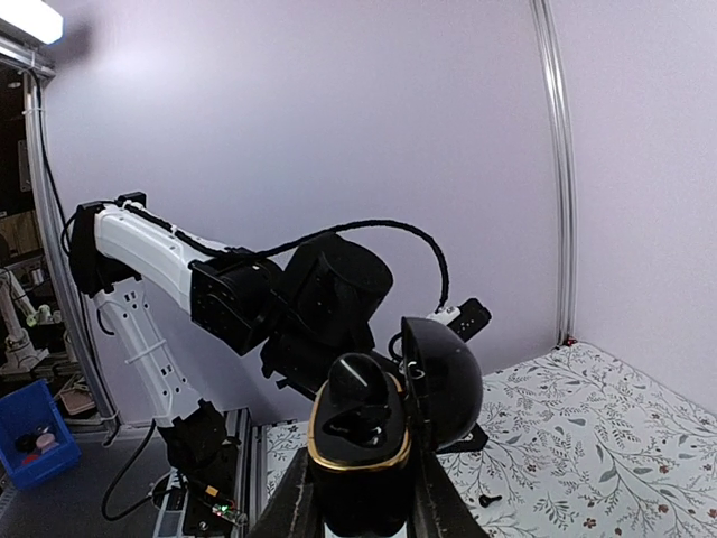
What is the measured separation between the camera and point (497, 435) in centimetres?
53.7

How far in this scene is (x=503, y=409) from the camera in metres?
0.599

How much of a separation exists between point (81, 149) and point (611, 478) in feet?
3.226

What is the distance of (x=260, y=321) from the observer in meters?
0.288

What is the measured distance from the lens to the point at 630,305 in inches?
24.21

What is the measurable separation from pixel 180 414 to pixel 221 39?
1.936ft

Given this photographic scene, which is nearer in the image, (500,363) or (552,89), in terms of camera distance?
(552,89)

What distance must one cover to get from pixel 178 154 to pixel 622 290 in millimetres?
862

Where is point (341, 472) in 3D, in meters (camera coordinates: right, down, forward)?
(-0.004, 0.040, 0.067)

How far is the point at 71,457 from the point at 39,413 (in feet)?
0.669

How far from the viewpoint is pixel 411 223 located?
0.695 metres

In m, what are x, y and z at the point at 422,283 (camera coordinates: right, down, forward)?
(0.121, 0.031, 0.726)

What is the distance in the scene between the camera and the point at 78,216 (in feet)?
1.168

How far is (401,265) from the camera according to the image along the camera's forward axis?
70.9cm

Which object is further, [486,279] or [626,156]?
[486,279]

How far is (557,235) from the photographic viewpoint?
0.773 meters

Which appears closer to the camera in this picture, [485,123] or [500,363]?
[485,123]

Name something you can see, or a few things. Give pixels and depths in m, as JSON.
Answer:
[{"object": "black charging case", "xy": [359, 437], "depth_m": 0.079}]
